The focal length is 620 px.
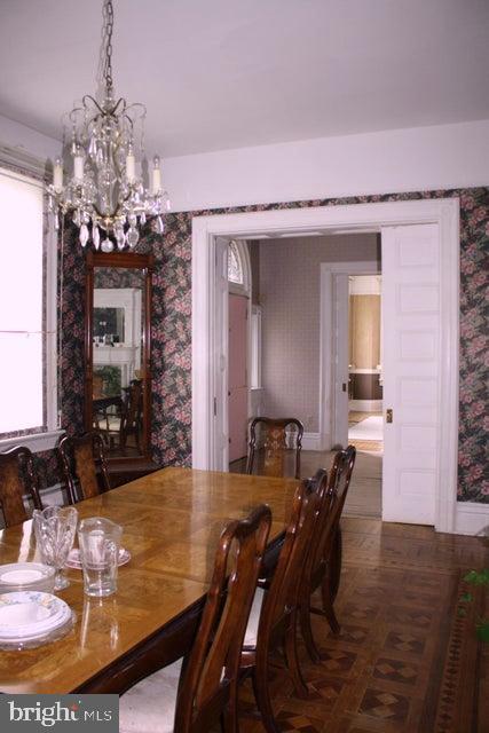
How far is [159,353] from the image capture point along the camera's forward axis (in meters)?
5.52

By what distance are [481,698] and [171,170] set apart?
4.53m

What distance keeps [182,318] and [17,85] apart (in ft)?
7.37

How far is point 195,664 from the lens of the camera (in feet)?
4.96

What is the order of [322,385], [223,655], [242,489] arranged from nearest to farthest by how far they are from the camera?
[223,655] < [242,489] < [322,385]

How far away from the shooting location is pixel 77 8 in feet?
9.76

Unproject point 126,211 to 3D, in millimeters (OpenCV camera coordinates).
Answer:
(-570, -749, 2971)

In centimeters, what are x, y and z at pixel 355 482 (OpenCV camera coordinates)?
(118, 124, 656)

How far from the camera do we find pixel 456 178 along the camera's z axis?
4578mm

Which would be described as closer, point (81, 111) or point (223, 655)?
point (223, 655)

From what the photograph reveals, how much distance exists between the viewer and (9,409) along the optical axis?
4.45m

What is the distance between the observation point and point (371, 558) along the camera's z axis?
4195 mm

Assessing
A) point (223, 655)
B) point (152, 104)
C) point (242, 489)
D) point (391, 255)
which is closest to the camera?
point (223, 655)

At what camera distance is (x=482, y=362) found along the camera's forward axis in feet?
15.1

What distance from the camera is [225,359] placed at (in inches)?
222

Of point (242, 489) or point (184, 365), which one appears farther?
point (184, 365)

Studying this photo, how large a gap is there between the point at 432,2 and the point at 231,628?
2880 millimetres

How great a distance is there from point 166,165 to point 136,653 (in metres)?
4.66

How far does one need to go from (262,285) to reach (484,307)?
15.2 ft

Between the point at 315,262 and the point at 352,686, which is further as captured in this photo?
the point at 315,262

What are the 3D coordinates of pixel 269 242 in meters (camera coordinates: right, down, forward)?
(0.36, -1.78, 8.82)

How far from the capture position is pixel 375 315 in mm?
13664

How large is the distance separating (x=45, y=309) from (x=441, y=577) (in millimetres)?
3414
